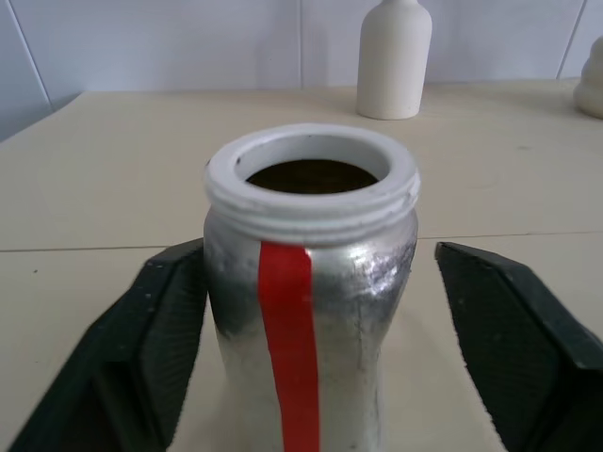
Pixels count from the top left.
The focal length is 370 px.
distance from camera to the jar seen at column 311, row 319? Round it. Around 7 cm.
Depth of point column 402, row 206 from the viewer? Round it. Around 7 cm.
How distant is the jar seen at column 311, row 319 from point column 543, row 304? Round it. Around 4 cm.
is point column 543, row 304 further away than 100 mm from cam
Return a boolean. False
